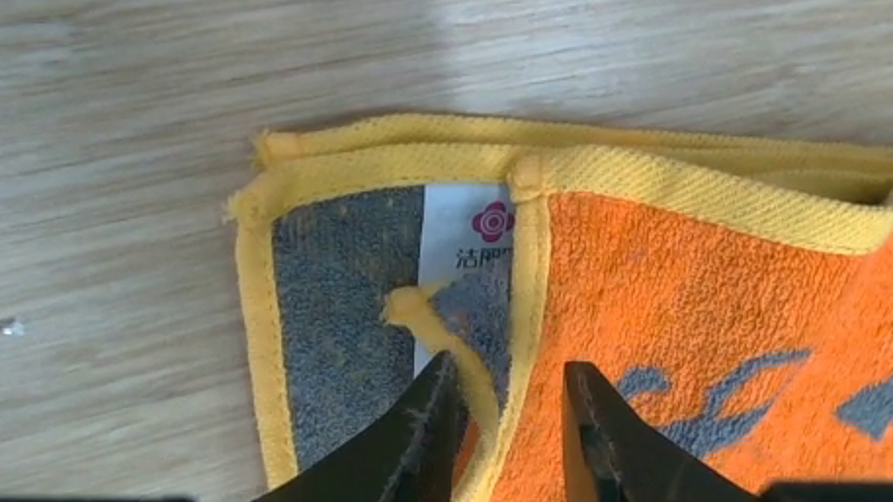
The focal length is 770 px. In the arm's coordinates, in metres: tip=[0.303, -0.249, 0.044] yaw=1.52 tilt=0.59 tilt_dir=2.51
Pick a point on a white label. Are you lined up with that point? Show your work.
White label: at (466, 219)
Where the gripper would land: (478, 322)
Error right in the image ≈ -0.002 m
Error up in the image ≈ 0.023 m
Image right, in the arm's axes = (cos(yaw), sin(yaw)) = (cos(1.52), sin(1.52)) = (0.051, 0.999)
Image up, in the arm's axes = (-sin(yaw), cos(yaw)) = (-0.999, 0.051)
Move = error right * image right + error up * image up = -0.002 * (0.051, 0.999) + 0.023 * (-0.999, 0.051) = (-0.023, -0.001) m
Goal = tip + move = (0.303, -0.249) + (-0.023, -0.001) = (0.280, -0.250) m
Length of the move = sqrt((-0.023)^2 + (-0.001)^2) = 0.023 m
Lined up (within 0.02 m)? 0.023 >= 0.02, so no
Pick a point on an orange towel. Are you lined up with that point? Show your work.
Orange towel: at (806, 333)
Where the gripper would land: (478, 322)
Error right in the image ≈ 0.083 m
Error up in the image ≈ -0.013 m
Image right, in the arm's axes = (cos(yaw), sin(yaw)) = (cos(1.52), sin(1.52)) = (0.051, 0.999)
Image up, in the arm's axes = (-sin(yaw), cos(yaw)) = (-0.999, 0.051)
Move = error right * image right + error up * image up = 0.083 * (0.051, 0.999) + (-0.013) * (-0.999, 0.051) = (0.017, 0.082) m
Goal = tip + move = (0.303, -0.249) + (0.017, 0.082) = (0.320, -0.167) m
Length of the move = sqrt(0.017^2 + 0.082^2) = 0.084 m
Lined up (within 0.02 m)? 0.084 >= 0.02, so no
